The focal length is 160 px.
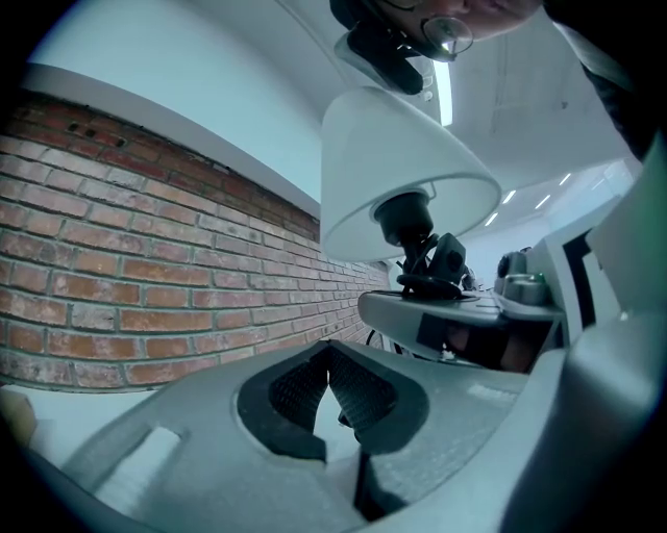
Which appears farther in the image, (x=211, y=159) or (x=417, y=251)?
(x=211, y=159)

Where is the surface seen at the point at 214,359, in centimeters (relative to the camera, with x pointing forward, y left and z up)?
(32.3, 31.2, -25.3)

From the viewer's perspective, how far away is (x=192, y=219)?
0.36m

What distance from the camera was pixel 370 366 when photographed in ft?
0.23

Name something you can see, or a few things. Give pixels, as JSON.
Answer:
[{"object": "lamp", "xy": [401, 176]}]

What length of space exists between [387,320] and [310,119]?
171.2cm

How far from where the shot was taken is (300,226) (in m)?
0.83

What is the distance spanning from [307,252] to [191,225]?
1.804 ft

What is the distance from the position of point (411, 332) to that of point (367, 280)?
1.53 m

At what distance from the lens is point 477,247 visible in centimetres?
338.3

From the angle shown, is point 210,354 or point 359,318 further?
point 359,318

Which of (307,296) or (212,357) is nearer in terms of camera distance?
(212,357)

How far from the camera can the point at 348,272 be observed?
3.995 feet

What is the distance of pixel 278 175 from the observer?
562 mm

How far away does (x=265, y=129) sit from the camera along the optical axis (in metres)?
0.54

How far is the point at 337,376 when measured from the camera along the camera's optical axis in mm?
89

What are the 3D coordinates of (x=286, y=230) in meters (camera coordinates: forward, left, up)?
(0.721, 0.215, 0.163)

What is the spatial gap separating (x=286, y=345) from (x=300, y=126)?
1.33m
